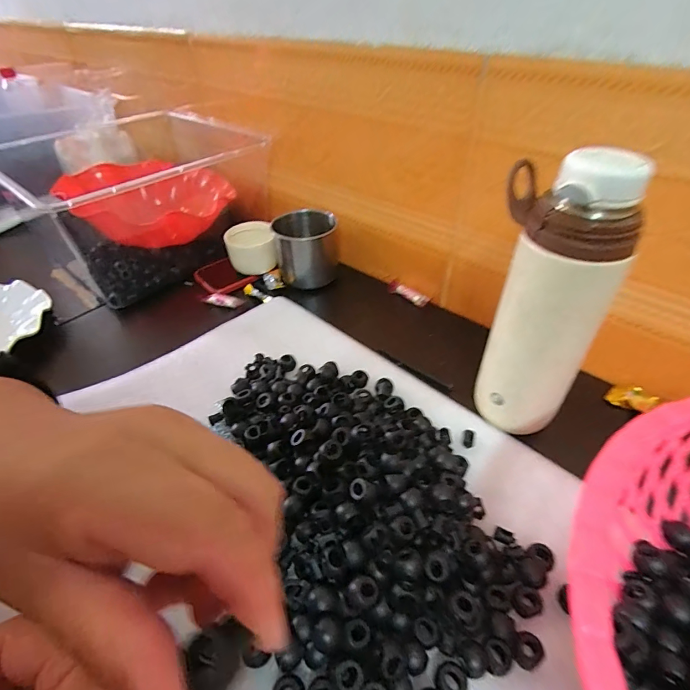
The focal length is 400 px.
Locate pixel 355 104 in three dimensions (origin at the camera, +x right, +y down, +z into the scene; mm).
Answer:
(11, -262, 434)

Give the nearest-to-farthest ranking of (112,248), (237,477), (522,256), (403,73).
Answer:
(237,477), (522,256), (403,73), (112,248)

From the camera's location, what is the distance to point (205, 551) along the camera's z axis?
106 mm

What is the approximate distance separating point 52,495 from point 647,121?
0.401 meters

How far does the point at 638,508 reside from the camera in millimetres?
247

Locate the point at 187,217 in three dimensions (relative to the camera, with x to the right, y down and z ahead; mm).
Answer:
(-211, -171, 533)

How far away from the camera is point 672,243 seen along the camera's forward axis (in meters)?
0.308

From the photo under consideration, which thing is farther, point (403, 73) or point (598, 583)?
point (403, 73)

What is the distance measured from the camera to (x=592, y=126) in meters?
0.311

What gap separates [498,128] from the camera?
35.2 cm

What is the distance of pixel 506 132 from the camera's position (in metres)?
0.349

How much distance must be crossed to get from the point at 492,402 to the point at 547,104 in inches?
9.74

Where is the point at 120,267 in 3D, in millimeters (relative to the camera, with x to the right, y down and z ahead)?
(-281, -97, 499)

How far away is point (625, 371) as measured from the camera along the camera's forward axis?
14.88 inches

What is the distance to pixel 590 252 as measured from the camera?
9.33 inches

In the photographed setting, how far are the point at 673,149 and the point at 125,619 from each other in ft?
1.313

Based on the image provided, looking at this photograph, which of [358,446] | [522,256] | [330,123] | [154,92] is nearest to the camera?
[522,256]

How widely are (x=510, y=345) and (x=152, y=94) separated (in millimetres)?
778

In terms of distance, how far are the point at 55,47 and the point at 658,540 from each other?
1.178 m

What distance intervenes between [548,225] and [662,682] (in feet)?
0.780

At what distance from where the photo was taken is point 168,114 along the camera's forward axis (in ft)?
2.052

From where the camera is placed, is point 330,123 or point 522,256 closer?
point 522,256
